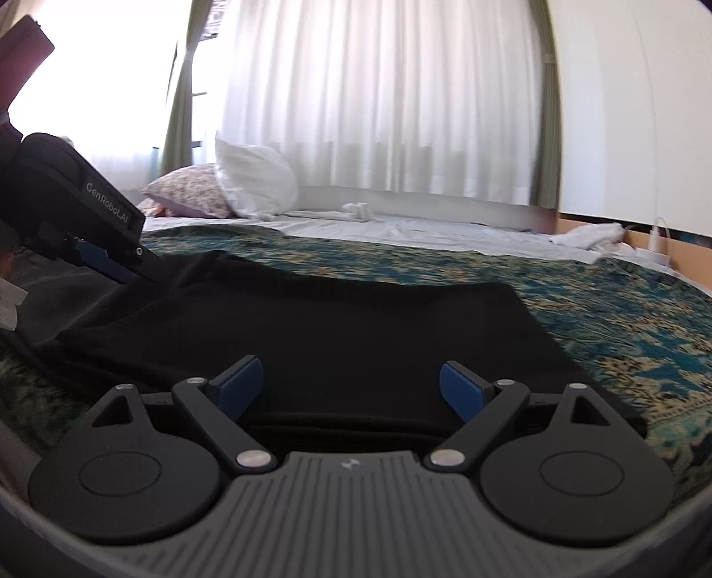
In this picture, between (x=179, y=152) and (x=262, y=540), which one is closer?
(x=262, y=540)

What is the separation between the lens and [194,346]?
0.17m

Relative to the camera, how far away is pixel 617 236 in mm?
913

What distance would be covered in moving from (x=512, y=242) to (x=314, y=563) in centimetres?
113.6

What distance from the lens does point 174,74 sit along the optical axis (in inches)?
62.51

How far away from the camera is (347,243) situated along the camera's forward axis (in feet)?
2.24

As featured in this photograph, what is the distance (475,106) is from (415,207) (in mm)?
713

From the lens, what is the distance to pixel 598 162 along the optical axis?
3.634 ft

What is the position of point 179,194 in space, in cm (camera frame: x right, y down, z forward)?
(-71.6, -36.8, 120.5)

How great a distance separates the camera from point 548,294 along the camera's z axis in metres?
0.38

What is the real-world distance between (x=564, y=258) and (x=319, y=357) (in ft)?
2.51

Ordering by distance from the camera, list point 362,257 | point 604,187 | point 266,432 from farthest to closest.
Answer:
point 604,187
point 362,257
point 266,432

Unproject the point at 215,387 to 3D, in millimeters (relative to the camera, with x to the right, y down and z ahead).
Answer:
(-43, 33, 94)

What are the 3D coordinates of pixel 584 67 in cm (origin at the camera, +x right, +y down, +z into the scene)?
(113.6, -106.4, 106.4)

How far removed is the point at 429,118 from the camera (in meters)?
1.67

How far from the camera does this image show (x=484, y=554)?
0.105 feet

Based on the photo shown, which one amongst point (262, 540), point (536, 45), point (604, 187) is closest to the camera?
point (262, 540)

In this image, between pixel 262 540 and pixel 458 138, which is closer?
pixel 262 540

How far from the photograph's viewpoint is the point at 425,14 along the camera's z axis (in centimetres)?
149.2

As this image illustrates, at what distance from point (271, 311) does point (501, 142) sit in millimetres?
1888

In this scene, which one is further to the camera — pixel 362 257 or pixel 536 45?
pixel 536 45

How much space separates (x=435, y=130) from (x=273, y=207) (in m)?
1.04

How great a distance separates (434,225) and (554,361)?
133.3 centimetres
